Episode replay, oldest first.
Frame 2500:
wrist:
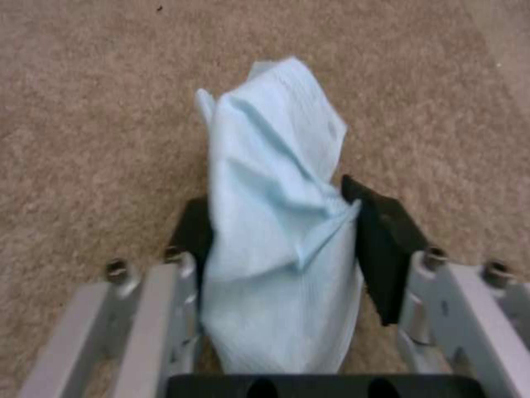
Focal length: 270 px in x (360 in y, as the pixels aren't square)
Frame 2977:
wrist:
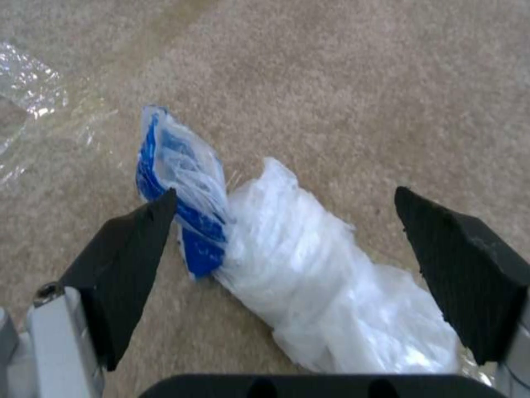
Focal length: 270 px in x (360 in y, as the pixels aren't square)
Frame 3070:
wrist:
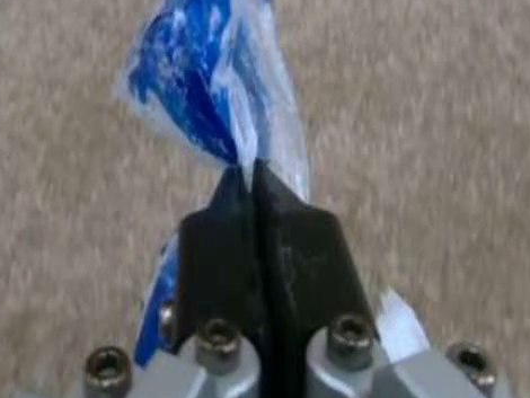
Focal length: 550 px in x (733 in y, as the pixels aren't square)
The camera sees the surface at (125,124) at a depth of 21.5 centimeters.
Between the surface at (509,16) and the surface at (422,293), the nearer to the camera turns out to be the surface at (422,293).
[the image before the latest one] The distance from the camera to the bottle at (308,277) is 12.7 centimeters.
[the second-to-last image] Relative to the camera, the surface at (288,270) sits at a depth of 13.0 centimeters.
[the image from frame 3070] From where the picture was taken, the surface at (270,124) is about 14.5 centimeters away.
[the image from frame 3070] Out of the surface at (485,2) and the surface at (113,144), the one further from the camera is the surface at (485,2).
